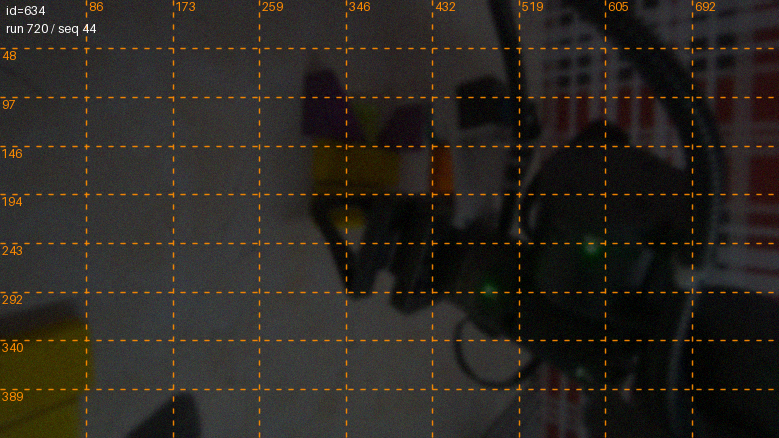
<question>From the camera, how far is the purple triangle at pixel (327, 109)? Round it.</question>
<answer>Approximately 28cm</answer>
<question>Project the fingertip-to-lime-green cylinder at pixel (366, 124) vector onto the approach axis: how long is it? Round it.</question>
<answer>Approximately 25cm</answer>
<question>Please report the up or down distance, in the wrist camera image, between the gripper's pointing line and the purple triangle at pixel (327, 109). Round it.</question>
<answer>1cm up</answer>
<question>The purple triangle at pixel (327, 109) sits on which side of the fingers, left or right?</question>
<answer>Left</answer>
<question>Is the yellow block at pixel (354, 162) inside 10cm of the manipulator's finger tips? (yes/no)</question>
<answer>No</answer>
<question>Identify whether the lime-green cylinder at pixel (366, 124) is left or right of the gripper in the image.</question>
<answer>Left</answer>
